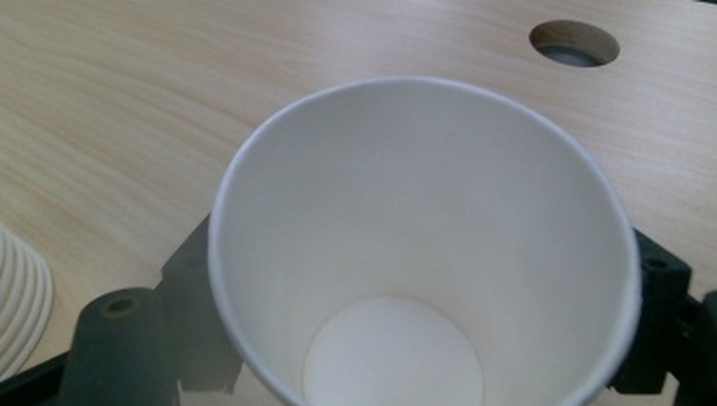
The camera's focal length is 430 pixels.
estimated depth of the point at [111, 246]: 7 inches
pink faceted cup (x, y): not found
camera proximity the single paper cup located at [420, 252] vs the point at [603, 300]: the point at [603, 300]
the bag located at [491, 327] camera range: no bag visible
